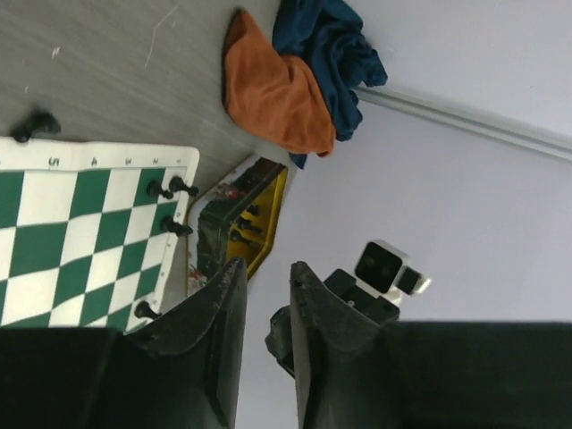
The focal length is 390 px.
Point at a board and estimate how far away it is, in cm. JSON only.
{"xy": [50, 255], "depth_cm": 27.0}
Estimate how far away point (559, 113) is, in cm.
60.5
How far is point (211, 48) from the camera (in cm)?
36.0
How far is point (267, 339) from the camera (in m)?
0.313
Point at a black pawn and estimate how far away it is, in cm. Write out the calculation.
Pixel: (179, 185)
Edges: (170, 182), (199, 189)
Span in the image = sqrt((199 - 170)^2 + (189 - 182)^2) = 30 px
Real span ≈ 2.9 cm
Distance = focal length * real span / span in the image = 390 * 2.9 / 30 = 37.7 cm
